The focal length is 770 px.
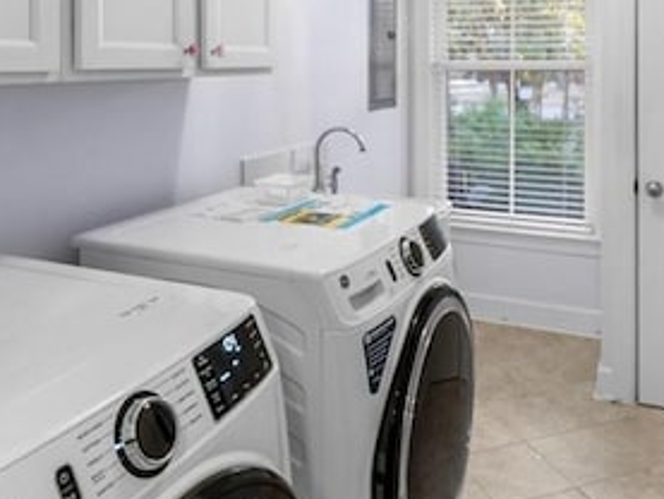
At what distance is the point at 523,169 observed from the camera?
4.09 meters

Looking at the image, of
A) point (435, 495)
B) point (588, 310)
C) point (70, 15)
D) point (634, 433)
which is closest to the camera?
point (70, 15)

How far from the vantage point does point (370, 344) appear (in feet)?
4.83

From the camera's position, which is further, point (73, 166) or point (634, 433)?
point (634, 433)

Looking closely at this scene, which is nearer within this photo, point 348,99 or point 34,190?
point 34,190

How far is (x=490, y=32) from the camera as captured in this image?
402cm

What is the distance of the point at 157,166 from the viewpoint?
226 cm

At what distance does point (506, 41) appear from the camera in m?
3.99

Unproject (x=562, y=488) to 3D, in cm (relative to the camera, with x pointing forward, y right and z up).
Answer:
(262, 78, -79)

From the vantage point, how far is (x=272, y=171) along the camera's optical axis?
110 inches

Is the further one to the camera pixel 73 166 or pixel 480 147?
pixel 480 147

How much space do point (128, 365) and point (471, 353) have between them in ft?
3.70

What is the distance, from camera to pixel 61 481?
871 mm

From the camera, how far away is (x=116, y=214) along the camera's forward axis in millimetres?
2137

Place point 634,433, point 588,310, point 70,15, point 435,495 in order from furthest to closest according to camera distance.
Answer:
point 588,310 > point 634,433 > point 435,495 > point 70,15

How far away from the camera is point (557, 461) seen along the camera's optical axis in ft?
9.17

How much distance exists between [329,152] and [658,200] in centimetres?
139

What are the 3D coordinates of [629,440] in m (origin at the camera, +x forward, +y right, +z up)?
(2.94, 1.14, -0.72)

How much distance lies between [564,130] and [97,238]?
2891 millimetres

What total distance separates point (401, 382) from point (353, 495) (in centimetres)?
23

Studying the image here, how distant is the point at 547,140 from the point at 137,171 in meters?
2.51

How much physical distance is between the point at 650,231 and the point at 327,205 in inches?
66.9

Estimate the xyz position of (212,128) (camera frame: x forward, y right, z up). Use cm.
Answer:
(250, -38, 40)
